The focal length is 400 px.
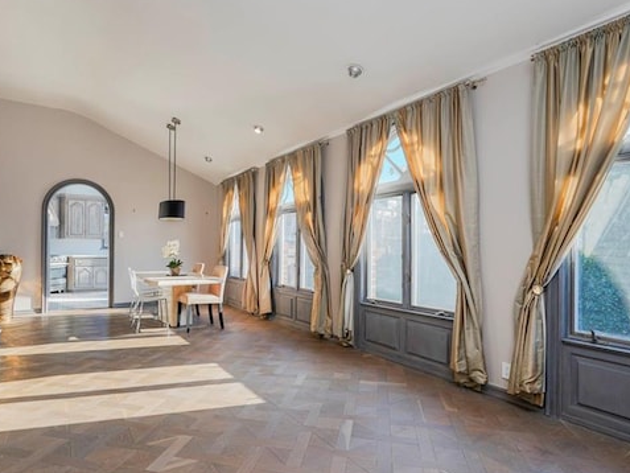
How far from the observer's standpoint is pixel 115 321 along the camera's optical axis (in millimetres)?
6061

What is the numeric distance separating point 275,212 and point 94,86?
11.2ft

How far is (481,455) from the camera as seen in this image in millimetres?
2416

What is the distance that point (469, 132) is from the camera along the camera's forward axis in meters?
3.60

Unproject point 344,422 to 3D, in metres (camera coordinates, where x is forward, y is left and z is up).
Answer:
(2.78, -0.19, -1.30)

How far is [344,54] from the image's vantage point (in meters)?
3.67

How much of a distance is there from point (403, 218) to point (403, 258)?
429 millimetres

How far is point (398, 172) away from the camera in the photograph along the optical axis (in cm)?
445

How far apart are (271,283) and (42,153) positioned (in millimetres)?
4938

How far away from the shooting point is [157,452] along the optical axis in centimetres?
224

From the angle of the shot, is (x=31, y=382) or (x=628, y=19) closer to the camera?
(x=628, y=19)

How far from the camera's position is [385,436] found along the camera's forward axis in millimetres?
2589

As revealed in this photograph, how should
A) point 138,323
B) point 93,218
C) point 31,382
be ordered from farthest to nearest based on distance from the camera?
1. point 93,218
2. point 138,323
3. point 31,382

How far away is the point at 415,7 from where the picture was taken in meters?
3.02

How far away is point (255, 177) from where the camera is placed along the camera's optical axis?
7.26 m

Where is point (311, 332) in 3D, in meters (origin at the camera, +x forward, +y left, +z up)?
(5.60, 0.08, -1.36)

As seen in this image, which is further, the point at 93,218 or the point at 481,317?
the point at 93,218

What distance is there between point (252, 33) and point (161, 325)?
14.2 feet

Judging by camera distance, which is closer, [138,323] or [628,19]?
[628,19]

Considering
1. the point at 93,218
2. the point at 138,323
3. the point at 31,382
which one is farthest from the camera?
the point at 93,218

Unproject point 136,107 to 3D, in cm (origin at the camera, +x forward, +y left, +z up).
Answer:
(614, 289, 207)

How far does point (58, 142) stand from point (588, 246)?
26.8ft

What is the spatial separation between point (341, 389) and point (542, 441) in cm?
145
